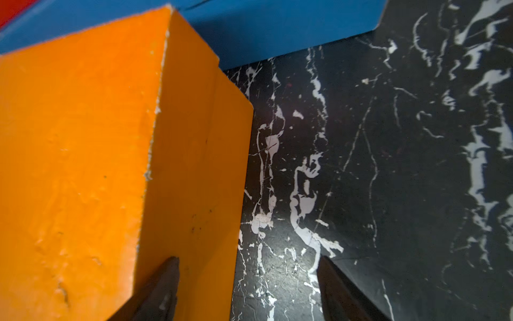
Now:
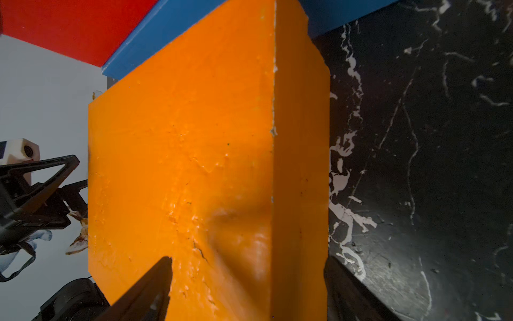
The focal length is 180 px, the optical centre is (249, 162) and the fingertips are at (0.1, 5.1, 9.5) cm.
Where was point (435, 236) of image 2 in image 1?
[395, 258]
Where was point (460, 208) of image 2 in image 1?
[413, 229]
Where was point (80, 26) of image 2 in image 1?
out of view
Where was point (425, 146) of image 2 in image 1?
[383, 171]
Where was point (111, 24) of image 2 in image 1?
out of view
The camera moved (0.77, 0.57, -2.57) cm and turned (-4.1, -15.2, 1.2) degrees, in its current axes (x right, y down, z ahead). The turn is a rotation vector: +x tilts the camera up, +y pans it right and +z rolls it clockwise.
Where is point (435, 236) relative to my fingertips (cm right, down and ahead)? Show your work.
In image 1: (395, 258)
Lens distortion: small
Without the rotation = (395, 258) rotated by (4.1, 15.2, -1.2) degrees = (492, 265)
Disparity in x = 492 - 435 = 57 px
Pixels from centre = 492 - 249 = 243 px
Depth = (focal length * move right - pixels from centre * move ahead) / disparity = (180 * 0.77 - 243 * (-2.57)) / 57 = (138.6 - (-624.51)) / 57 = 763.11 / 57 = 13.4 cm
Right of the camera ~ 14.0 cm
Down from the camera ~ 5.2 cm
From the fingertips = (right, down, depth) - fingertips = (14.0, 5.2, 13.4) - (0.1, 5.1, 9.5) = (13.9, 0.1, 3.9) cm
Would the fingertips close on that exact spot? no
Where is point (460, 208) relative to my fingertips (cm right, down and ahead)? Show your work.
In image 1: (413, 229)
Lens distortion: small
Without the rotation = (413, 229) rotated by (4.1, 15.2, -1.2) degrees = (526, 231)
Disparity in x = 526 - 460 = 66 px
Pixels from centre = 526 - 249 = 277 px
Depth = (focal length * move right - pixels from centre * move ahead) / disparity = (180 * 0.77 - 277 * (-2.57)) / 66 = (138.6 - (-711.89)) / 66 = 850.49 / 66 = 12.9 cm
Right of the camera ~ 15.2 cm
Down from the camera ~ 3.1 cm
From the fingertips = (right, down, depth) - fingertips = (15.2, 3.1, 12.9) - (0.1, 5.1, 9.5) = (15.1, -2.0, 3.4) cm
Would the fingertips close on that exact spot? no
